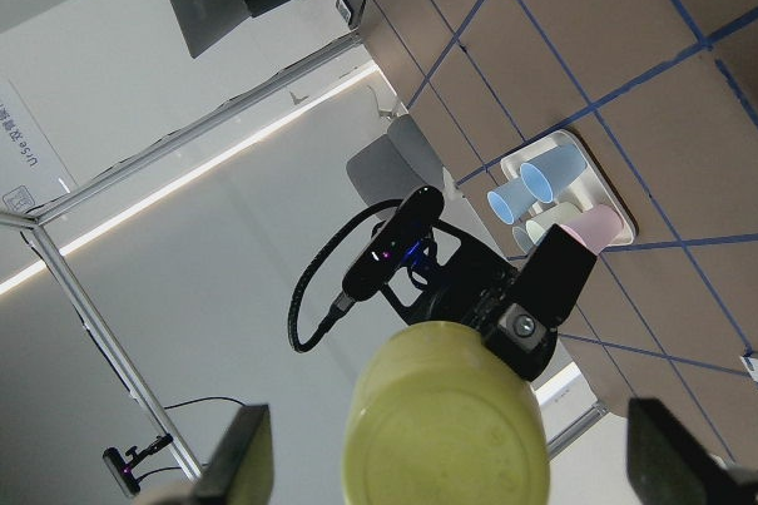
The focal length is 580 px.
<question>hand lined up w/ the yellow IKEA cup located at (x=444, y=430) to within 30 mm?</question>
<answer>No.</answer>
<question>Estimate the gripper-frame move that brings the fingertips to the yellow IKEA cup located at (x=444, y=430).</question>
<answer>Right by 4 mm; down by 40 mm; forward by 67 mm.</answer>
